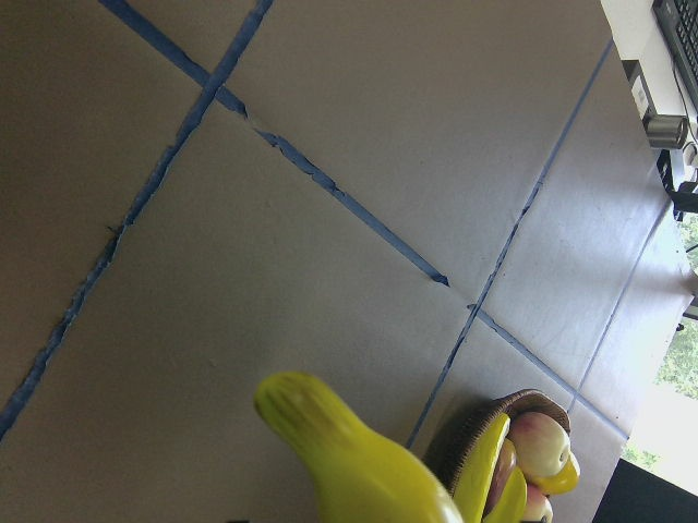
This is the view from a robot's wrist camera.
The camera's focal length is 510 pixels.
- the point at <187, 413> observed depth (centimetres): 37.3
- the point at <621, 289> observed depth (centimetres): 88.3
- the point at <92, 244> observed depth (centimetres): 30.2
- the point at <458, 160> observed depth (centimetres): 50.8
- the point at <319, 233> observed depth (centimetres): 41.3
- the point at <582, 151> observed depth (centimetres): 67.1
